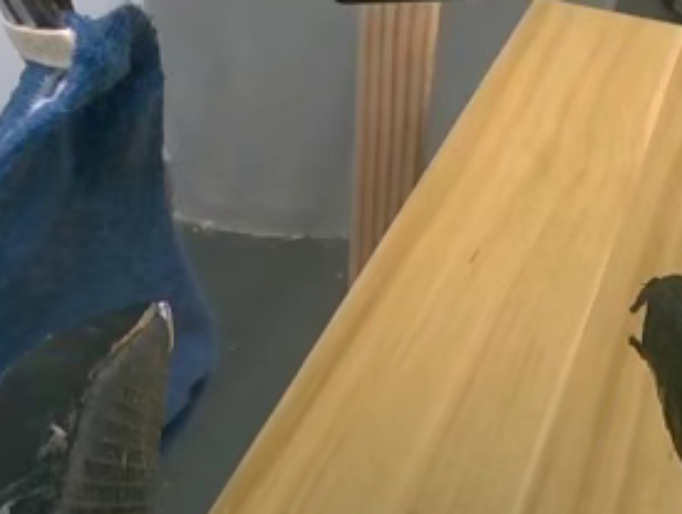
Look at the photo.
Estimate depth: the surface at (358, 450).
14 inches
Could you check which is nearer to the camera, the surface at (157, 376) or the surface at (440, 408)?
the surface at (157, 376)
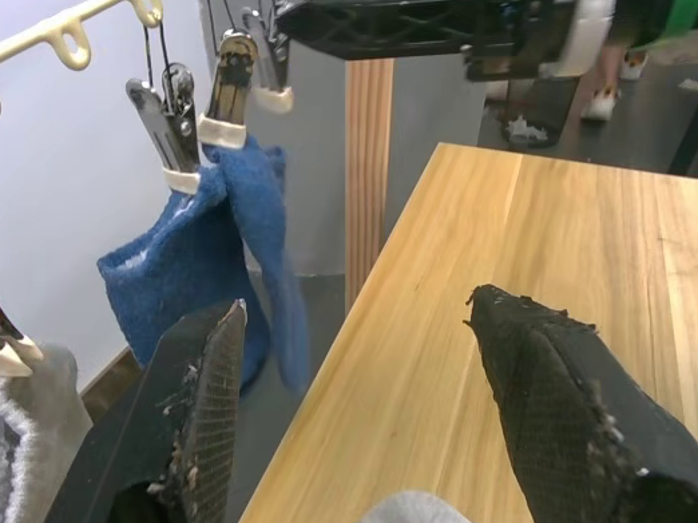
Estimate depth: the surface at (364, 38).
7 inches
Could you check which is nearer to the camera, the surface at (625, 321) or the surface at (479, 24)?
the surface at (479, 24)
